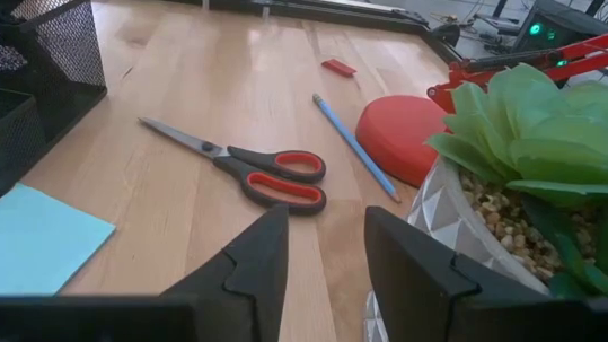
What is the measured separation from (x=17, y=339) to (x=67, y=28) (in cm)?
36.7

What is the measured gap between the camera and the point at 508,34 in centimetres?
365.0

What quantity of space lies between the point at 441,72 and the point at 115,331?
622 millimetres

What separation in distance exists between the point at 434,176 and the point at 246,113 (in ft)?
0.884

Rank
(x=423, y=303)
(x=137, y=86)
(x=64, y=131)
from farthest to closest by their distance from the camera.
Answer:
(x=137, y=86), (x=64, y=131), (x=423, y=303)

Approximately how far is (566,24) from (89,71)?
12.254 ft

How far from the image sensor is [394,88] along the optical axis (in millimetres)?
505

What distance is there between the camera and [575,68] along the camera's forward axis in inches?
10.79

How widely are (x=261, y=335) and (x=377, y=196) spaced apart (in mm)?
268

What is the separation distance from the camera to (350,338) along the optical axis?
213 mm

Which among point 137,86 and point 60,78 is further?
point 137,86

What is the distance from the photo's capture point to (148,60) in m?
0.446

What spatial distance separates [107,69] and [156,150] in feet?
0.560

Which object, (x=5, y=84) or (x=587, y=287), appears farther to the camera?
(x=5, y=84)

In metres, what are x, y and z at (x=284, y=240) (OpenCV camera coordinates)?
(-0.004, 0.016, 0.081)

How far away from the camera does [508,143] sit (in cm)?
13.8

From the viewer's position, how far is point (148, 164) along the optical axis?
299 mm

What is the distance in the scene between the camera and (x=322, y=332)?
21.3 centimetres

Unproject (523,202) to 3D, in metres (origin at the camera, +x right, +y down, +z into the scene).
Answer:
(0.081, 0.012, 0.135)

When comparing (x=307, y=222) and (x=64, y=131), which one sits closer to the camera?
(x=307, y=222)

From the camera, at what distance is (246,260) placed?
6.7cm

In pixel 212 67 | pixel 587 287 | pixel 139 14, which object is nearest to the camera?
pixel 587 287

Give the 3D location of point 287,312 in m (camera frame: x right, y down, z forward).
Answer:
(-0.010, 0.085, 0.219)
